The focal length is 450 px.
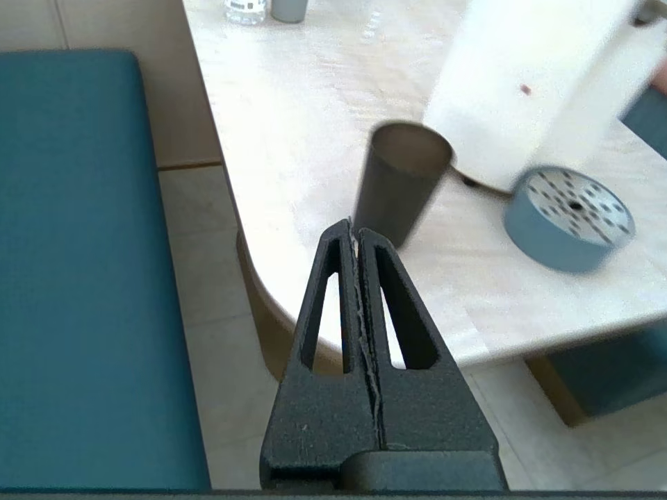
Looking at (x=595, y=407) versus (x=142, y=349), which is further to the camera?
(x=595, y=407)

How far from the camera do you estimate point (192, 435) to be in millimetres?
624

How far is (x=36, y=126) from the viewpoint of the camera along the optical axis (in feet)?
3.21

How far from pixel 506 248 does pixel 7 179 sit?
91.7cm

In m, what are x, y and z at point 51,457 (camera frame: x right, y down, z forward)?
(-0.366, 0.270, 0.563)

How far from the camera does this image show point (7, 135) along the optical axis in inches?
37.20

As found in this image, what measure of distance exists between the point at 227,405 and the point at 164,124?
97.8 centimetres

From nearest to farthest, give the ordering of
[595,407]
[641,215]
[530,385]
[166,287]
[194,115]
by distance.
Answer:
1. [641,215]
2. [166,287]
3. [595,407]
4. [530,385]
5. [194,115]

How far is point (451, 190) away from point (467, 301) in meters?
0.17

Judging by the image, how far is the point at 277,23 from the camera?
806 millimetres

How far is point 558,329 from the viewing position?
1.487 feet

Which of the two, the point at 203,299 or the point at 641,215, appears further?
the point at 203,299

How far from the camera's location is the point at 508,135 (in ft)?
1.67

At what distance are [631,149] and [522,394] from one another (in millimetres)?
829

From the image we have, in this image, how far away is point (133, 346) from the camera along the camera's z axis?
680mm

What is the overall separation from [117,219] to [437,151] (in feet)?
2.15

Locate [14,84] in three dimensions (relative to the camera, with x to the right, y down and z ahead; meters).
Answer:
(-0.778, -0.404, 1.066)

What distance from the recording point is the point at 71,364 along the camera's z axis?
645 millimetres

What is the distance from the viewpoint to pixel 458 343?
0.42 metres

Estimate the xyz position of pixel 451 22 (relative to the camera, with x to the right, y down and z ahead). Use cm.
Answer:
(23.7, -45.7, 92.6)

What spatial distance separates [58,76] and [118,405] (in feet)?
2.99

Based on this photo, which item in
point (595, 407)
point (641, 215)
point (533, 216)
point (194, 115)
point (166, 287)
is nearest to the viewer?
point (533, 216)

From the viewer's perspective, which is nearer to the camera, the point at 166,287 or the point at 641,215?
the point at 641,215
